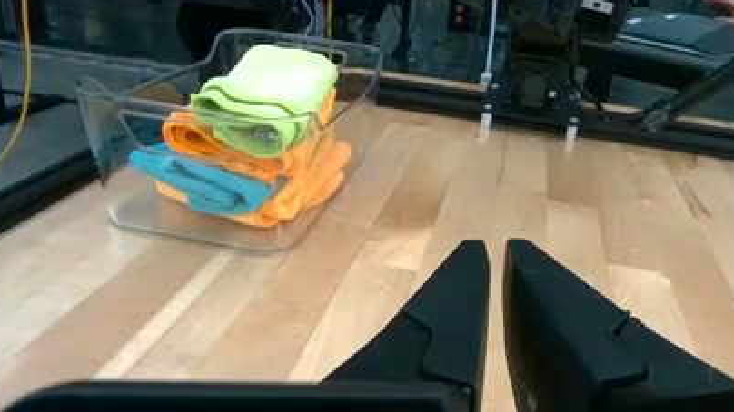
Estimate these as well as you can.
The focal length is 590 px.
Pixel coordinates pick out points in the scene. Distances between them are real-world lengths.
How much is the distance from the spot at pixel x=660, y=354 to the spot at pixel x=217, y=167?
0.401 metres
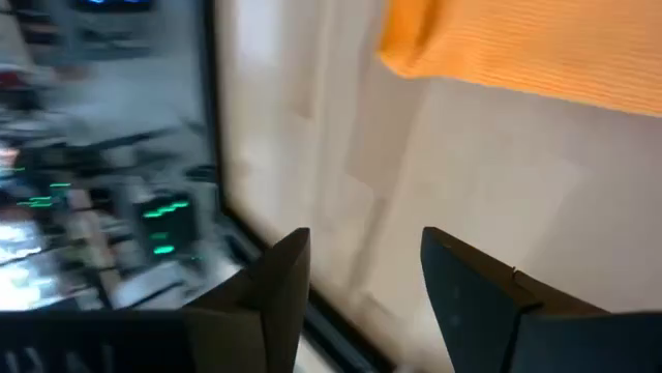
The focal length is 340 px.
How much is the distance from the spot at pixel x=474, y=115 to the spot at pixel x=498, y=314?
0.141 metres
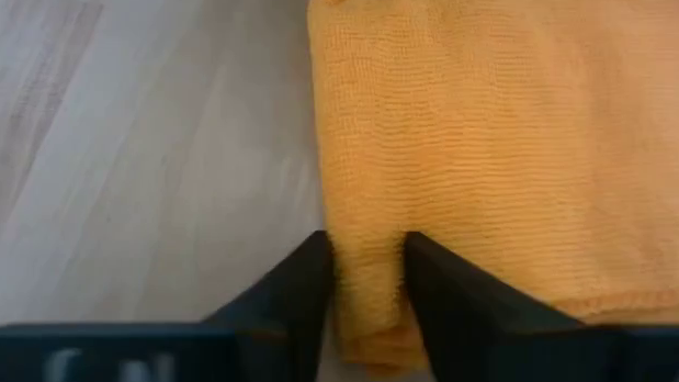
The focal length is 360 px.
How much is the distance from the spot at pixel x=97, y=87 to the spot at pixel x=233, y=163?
0.049 metres
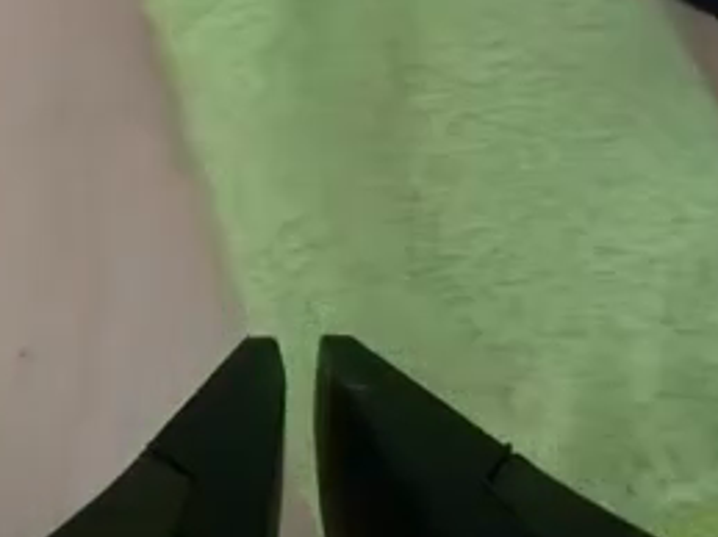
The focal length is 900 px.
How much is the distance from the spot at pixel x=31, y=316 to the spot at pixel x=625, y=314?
0.096 metres
